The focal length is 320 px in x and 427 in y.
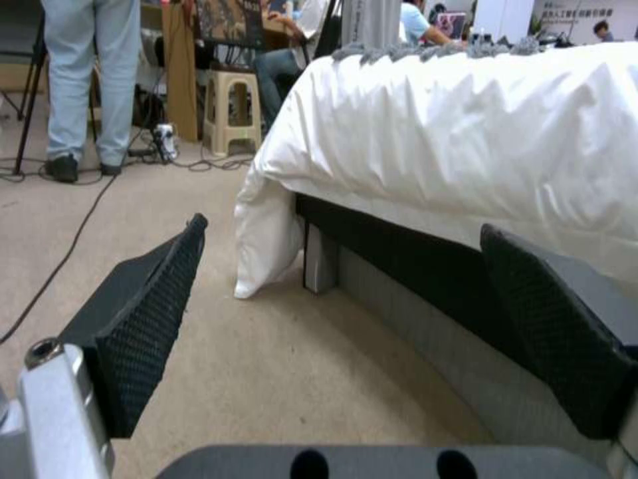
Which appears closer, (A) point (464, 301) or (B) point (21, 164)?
(A) point (464, 301)

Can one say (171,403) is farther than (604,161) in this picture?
Yes

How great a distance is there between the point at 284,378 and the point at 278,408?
0.07m

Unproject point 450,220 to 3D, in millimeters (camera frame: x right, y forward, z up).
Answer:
(206, 523, 25)

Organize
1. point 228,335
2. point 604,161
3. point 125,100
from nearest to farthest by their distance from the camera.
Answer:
point 604,161 < point 228,335 < point 125,100

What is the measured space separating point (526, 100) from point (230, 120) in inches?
80.35

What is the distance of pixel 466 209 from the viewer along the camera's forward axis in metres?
0.49

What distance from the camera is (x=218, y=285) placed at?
3.254ft

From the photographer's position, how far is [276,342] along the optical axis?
2.666 ft

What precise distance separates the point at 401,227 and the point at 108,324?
627 mm

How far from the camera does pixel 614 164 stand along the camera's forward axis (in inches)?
14.19

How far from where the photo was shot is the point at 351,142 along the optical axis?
2.184 ft

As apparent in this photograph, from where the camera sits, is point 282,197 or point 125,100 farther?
point 125,100

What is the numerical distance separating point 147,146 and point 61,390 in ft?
7.85

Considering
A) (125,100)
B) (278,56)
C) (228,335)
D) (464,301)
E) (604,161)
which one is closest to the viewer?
(604,161)

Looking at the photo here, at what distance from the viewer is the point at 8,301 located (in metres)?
0.85

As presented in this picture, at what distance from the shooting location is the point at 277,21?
8.388 ft

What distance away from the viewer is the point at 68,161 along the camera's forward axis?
1522 millimetres

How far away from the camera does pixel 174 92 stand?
7.622 ft

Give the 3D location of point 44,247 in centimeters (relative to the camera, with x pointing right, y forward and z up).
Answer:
(-94.1, 107.7, -1.5)

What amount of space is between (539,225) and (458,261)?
168 millimetres

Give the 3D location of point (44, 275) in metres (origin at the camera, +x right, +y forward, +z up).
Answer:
(-0.831, 0.951, -0.076)

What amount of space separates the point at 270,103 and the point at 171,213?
4.196 ft
